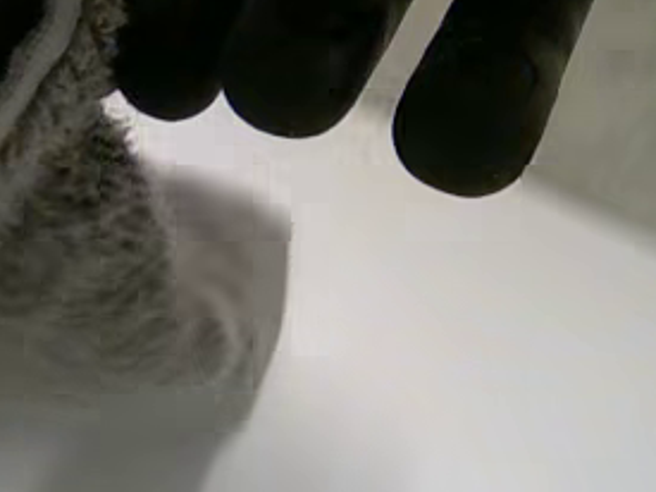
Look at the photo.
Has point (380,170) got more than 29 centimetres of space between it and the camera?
yes
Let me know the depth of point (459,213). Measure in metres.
0.62 metres
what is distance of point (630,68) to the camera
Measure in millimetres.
673 millimetres
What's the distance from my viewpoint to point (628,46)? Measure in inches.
26 inches
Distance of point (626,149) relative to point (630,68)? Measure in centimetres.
6 centimetres
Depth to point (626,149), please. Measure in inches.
27 inches
